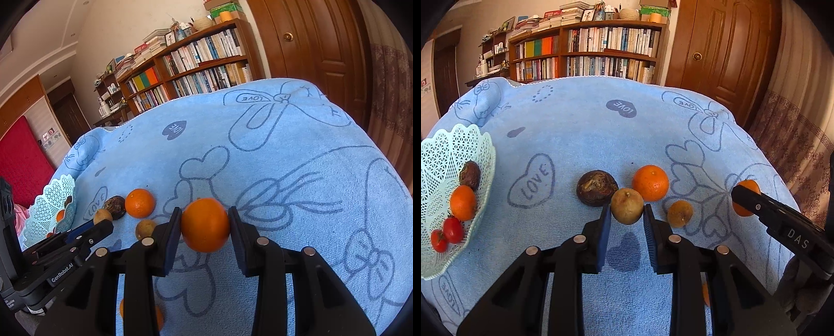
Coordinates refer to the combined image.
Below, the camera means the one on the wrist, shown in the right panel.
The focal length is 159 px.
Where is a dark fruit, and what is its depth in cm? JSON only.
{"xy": [597, 188], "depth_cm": 14.7}
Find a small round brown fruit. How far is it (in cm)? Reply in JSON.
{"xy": [626, 209], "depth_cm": 11.3}
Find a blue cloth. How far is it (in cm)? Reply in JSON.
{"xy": [581, 129], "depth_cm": 24.0}
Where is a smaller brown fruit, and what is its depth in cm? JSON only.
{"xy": [680, 214], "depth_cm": 14.0}
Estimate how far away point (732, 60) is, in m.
0.798
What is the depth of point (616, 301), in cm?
9.3
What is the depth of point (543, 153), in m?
0.193
